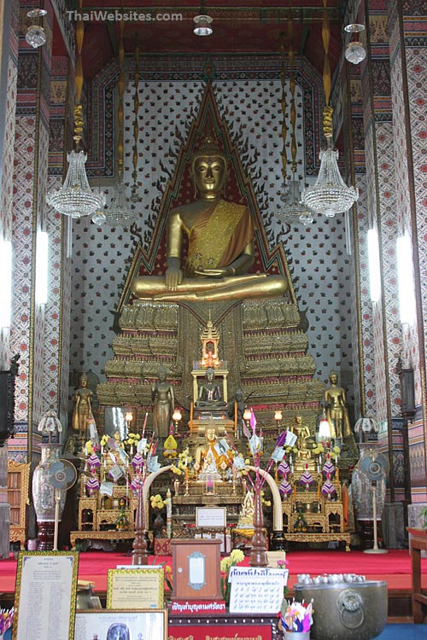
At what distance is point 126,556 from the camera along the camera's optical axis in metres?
8.12

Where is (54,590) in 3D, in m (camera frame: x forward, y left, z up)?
(3.27, 0.61, -1.04)

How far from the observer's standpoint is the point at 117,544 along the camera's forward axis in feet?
32.0

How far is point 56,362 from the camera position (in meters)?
10.9

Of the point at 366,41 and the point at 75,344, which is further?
the point at 75,344

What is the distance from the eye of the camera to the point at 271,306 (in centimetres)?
1216

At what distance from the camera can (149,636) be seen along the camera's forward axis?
3.17 meters

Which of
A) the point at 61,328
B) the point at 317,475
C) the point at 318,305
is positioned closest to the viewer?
the point at 317,475

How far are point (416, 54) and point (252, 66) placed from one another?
5.92 metres

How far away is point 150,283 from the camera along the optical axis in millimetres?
12219

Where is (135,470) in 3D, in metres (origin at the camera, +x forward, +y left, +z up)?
(9.23, 0.85, -1.63)

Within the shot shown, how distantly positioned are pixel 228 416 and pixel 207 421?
399mm

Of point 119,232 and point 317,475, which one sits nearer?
point 317,475

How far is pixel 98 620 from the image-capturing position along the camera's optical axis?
3.24 metres

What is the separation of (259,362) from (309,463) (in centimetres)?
275

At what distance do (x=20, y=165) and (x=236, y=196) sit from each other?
4.78m

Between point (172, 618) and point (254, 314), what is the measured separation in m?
8.73

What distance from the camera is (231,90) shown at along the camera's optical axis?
46.3 ft

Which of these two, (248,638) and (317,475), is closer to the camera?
(248,638)

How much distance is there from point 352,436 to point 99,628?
8.16m

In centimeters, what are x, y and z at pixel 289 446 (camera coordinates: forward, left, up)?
(900, -81, -134)

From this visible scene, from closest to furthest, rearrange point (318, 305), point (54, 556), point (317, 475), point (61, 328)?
point (54, 556)
point (317, 475)
point (61, 328)
point (318, 305)

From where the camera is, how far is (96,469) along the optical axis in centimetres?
945
